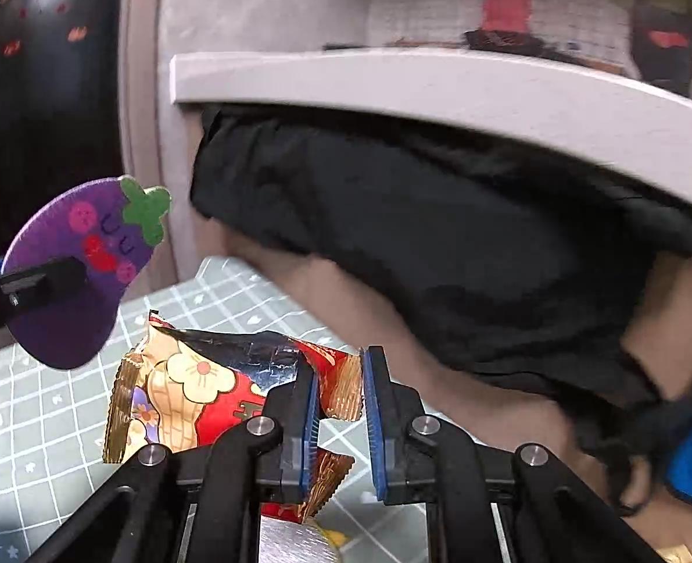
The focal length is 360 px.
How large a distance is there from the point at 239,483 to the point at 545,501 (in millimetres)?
60

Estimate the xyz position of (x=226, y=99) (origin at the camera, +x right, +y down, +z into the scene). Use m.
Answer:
(-0.181, -0.275, 0.472)

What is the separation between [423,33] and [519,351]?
0.91 meters

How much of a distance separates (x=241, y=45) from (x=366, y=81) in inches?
25.75

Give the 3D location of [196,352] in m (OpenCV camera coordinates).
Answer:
(-0.050, 0.024, 0.112)

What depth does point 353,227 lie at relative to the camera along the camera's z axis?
32.8 cm

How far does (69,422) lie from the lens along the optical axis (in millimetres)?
293

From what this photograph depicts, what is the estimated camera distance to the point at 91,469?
0.26 m

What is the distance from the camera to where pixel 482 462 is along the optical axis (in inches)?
2.85

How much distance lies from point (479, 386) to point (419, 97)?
257 mm

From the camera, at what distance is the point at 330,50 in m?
0.59

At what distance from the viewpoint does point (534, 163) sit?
18.9 cm

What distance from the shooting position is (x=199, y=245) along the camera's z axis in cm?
85.4

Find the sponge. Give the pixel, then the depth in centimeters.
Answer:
(74, 326), 13.7 centimeters

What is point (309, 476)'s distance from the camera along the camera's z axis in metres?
0.07

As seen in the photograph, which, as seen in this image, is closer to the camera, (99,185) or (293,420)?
(293,420)

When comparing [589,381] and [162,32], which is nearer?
[589,381]

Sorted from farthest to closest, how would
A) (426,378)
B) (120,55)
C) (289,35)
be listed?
(289,35)
(120,55)
(426,378)
